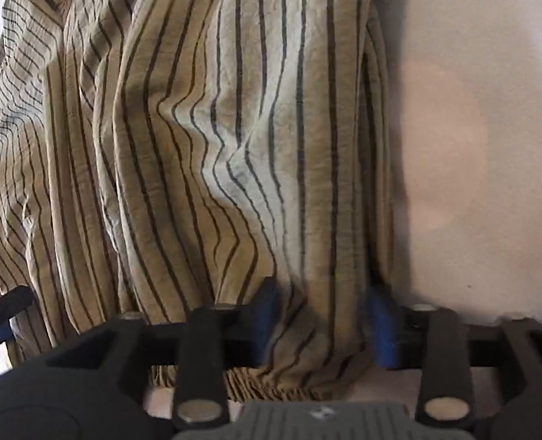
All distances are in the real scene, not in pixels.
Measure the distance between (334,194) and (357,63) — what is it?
43 mm

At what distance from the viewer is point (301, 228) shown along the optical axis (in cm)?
13.1

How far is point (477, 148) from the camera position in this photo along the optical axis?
0.142 metres

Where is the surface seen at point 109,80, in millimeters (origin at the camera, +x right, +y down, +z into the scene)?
(-89, -73, 207)

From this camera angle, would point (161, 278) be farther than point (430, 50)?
Yes

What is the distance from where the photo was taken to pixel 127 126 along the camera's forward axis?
0.570 ft

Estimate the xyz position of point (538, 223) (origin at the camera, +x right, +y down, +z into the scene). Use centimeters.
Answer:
(9.5, 0.3, 12.9)

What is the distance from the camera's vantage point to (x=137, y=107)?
0.175 m

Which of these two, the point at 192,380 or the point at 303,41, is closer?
the point at 192,380

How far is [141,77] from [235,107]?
55 mm

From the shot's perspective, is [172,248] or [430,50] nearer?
[430,50]

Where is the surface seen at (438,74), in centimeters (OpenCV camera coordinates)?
(6.6, -5.8, 15.1)

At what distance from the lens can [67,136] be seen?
9.47 inches

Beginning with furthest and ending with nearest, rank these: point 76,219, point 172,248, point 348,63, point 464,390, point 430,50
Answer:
point 76,219, point 172,248, point 430,50, point 348,63, point 464,390

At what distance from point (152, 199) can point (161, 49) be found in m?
0.068

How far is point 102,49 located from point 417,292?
21.2cm

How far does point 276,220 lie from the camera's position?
5.57 inches

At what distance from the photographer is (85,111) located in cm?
23.3

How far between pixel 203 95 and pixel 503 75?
0.120m

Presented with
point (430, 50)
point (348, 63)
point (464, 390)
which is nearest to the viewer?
point (464, 390)

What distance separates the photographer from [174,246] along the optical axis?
0.175m

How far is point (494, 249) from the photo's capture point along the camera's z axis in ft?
0.452

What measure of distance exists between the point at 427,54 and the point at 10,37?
393 mm
